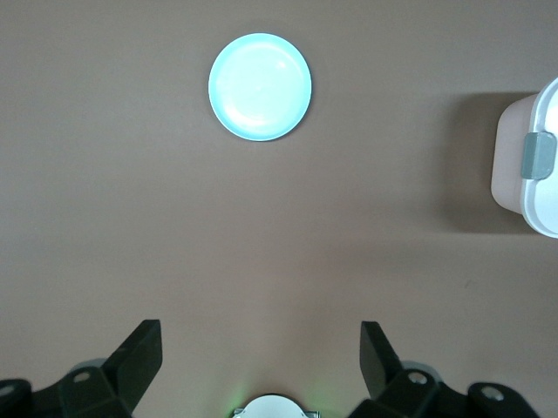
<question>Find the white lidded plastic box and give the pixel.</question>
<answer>x=534, y=158</answer>
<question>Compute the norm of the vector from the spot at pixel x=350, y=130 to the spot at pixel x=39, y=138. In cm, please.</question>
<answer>About 60.4 centimeters</answer>
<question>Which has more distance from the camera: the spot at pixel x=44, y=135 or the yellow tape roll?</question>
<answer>There isn't a yellow tape roll in this view.</answer>
